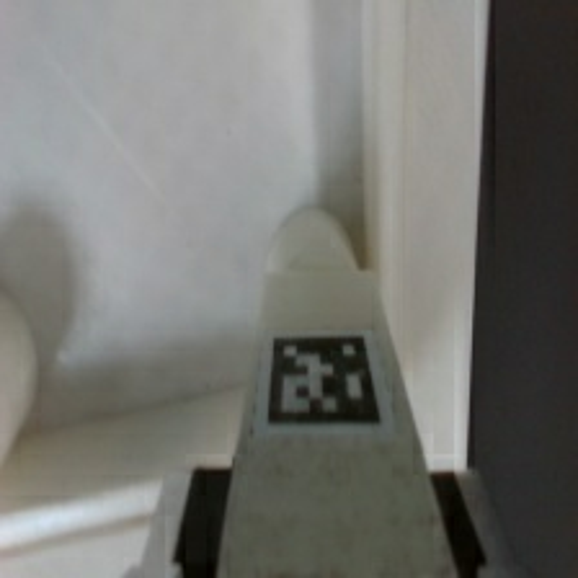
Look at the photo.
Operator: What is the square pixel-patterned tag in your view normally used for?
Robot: It is normally used to let a camera identify something and track its position.
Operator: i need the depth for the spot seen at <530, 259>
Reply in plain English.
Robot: 0.148 m or so.
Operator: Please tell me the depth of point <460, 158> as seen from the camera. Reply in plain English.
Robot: Approximately 0.110 m.
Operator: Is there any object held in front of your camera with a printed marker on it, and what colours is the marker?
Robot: Yes, black and white.
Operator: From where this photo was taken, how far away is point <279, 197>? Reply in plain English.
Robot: Point <279, 197> sits about 0.136 m away.
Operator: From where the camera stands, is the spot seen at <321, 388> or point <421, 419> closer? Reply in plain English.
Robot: The nearer one is the spot seen at <321, 388>.
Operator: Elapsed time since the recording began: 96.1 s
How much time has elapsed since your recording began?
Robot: 96.1 seconds have elapsed since the recording began.
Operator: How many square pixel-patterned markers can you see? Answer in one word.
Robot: One
